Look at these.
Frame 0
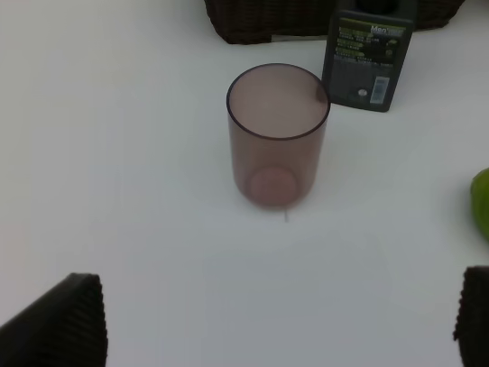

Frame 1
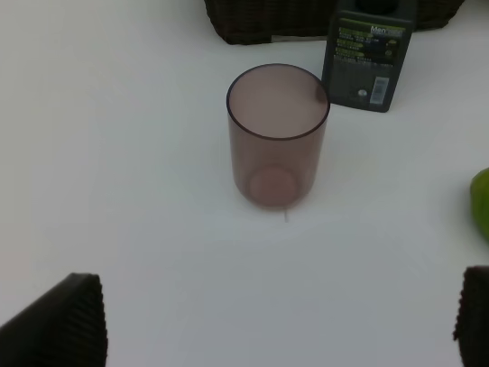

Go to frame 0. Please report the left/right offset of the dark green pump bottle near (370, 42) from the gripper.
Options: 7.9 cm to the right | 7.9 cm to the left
7.9 cm to the right

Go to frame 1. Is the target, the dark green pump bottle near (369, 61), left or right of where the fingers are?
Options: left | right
right

